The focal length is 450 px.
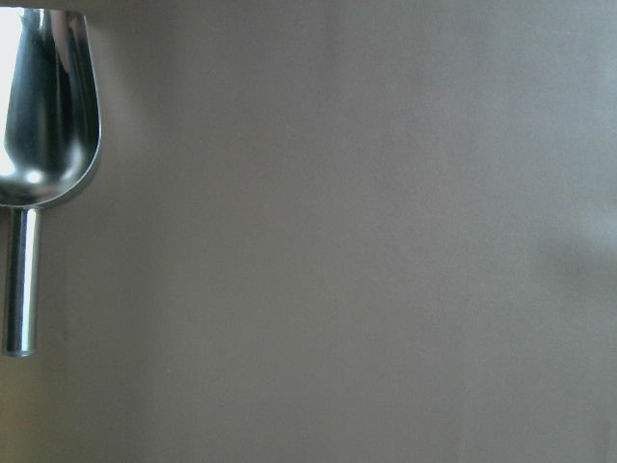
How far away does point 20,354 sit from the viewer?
27.7 cm

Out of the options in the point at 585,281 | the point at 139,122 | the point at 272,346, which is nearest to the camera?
the point at 139,122

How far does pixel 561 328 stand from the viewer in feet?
1.25

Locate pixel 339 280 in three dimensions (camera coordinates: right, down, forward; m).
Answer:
(0.024, 0.040, 0.356)

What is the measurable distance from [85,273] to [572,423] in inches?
16.67

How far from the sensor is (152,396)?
0.35m

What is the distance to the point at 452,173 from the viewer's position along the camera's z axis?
0.36 m

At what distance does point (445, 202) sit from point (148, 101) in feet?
0.80

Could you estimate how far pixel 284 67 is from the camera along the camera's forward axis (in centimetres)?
34.0

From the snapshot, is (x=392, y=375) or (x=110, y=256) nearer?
(x=110, y=256)

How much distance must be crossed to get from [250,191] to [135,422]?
0.658 feet

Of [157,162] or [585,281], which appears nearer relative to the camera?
[157,162]

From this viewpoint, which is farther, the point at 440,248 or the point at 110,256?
the point at 440,248

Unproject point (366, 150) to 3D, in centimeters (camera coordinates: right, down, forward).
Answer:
(4.5, -6.2, 35.1)

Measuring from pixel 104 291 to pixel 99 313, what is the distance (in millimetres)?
17

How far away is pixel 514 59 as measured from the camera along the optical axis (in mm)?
359

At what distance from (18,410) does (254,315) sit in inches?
7.51

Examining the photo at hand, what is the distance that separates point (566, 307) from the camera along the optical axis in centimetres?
37.9

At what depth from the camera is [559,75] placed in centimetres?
36.4

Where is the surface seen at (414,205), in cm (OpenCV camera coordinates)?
(8.4, -1.9, 35.9)

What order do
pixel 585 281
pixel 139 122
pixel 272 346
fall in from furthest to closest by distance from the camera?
pixel 585 281
pixel 272 346
pixel 139 122

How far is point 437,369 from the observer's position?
0.37m

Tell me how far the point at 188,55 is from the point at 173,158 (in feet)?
0.25
